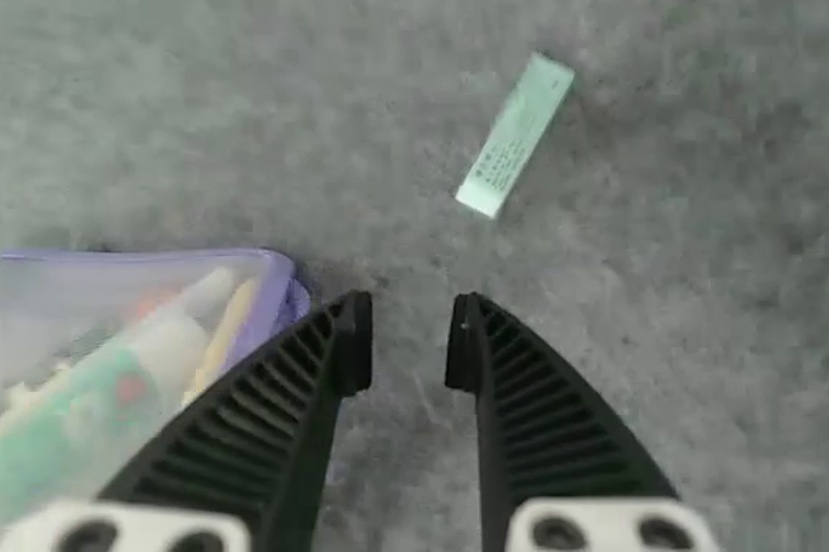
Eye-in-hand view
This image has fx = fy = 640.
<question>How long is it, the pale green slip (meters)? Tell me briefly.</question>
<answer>Somewhere around 0.069 meters.</answer>
